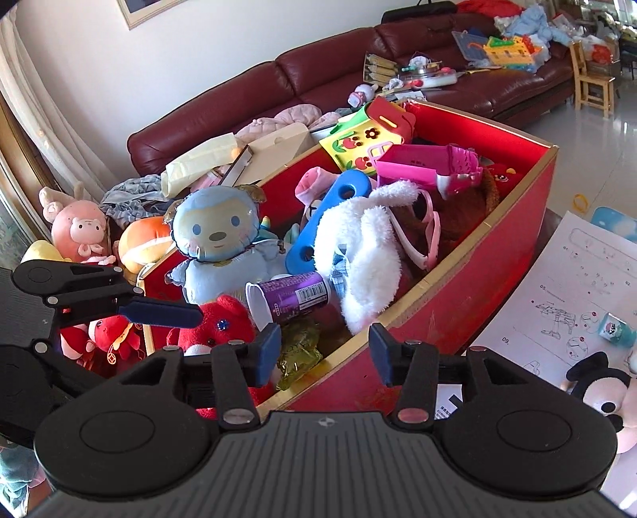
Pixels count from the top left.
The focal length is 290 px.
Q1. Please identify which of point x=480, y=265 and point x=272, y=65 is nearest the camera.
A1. point x=480, y=265

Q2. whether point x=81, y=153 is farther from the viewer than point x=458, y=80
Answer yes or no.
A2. No.

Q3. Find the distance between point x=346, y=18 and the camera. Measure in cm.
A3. 151

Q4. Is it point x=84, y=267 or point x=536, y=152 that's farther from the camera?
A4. point x=536, y=152

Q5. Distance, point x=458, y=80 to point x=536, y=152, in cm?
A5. 151

